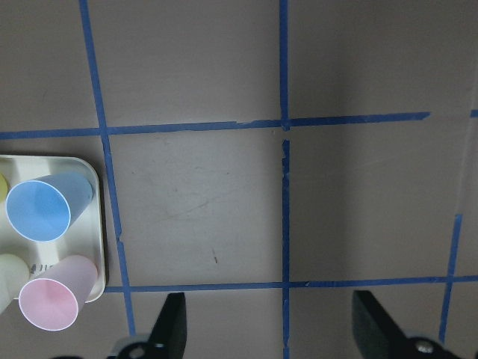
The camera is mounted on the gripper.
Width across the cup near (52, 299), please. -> 0.071 m.
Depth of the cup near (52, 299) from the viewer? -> 0.480 m.
